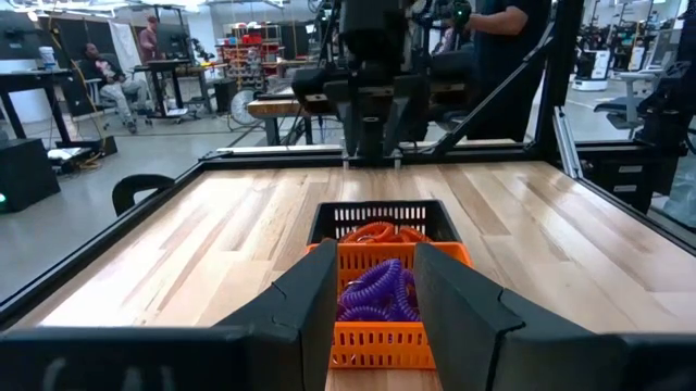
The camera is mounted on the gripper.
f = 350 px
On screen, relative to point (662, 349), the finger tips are higher.
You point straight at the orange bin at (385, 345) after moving 16 millimeters to the right and 142 millimeters down.
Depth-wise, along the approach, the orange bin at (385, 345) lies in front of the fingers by 117 millimeters.
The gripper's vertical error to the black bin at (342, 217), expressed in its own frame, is 126 millimeters down.
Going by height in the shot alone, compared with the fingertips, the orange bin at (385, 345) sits lower.
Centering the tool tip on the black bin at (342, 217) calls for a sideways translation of 23 millimeters to the left.
